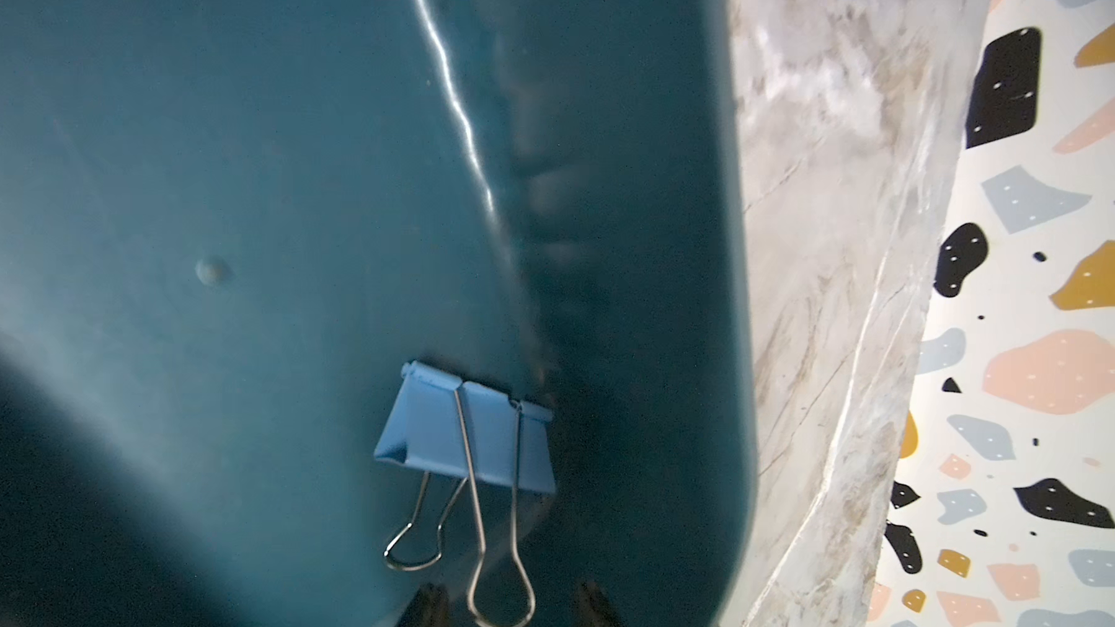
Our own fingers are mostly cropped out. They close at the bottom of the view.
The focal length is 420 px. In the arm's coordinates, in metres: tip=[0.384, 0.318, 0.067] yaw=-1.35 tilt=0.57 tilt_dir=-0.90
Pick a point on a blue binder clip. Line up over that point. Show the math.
Blue binder clip: pixel (459, 431)
Spot straight below the gripper: (446, 509)
Gap right in the image ≈ 0.000 m
Gap up in the image ≈ 0.029 m
Image right, in the arm's axes = (cos(yaw), sin(yaw)) = (cos(-1.35), sin(-1.35)) = (0.219, -0.976)
Image up, in the arm's axes = (-sin(yaw), cos(yaw)) = (0.976, 0.219)
Move = gap right · image right + gap up · image up = 0.000 · (0.219, -0.976) + 0.029 · (0.976, 0.219) = (0.028, 0.006) m
Goal = tip + move = (0.384, 0.318) + (0.028, 0.006) = (0.412, 0.324) m
Length of the move = √(0.028² + 0.006²) = 0.029 m
Lined up before moving (within 0.02 m)? 0.029 ≥ 0.02, so no
